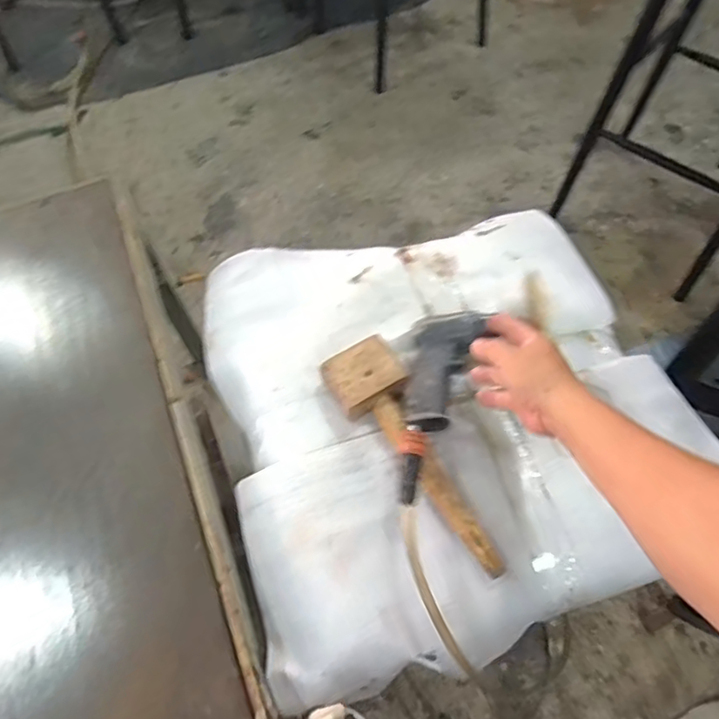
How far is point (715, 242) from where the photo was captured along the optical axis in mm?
1478

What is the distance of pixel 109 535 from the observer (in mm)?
593

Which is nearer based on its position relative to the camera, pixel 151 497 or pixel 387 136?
pixel 151 497

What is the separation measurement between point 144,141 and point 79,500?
1.690 m

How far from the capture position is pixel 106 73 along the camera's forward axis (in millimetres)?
2178

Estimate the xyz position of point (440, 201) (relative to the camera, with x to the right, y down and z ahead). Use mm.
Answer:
(248, -480, 1745)

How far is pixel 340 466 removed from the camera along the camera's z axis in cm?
62.0

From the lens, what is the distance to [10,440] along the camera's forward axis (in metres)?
0.656

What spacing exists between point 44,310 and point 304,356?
0.346 m

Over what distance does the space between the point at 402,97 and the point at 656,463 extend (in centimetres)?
181.2

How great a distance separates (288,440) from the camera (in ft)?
2.101

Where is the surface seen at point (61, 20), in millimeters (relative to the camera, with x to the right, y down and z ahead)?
(-1139, -1295, 2193)

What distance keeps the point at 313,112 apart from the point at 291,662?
1.743m

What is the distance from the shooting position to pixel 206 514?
61.5cm

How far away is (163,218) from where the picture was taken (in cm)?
172.2

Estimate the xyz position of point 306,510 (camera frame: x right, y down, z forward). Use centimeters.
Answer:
(-5.5, 15.8, 60.2)

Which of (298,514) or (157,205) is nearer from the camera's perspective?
(298,514)

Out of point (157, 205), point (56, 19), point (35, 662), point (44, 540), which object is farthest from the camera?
point (56, 19)

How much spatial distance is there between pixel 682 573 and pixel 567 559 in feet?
0.767

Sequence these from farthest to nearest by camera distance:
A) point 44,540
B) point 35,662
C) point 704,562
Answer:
point 44,540
point 35,662
point 704,562

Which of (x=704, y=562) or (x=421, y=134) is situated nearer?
(x=704, y=562)

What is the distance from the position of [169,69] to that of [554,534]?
7.556ft

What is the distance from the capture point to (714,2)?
6.909ft
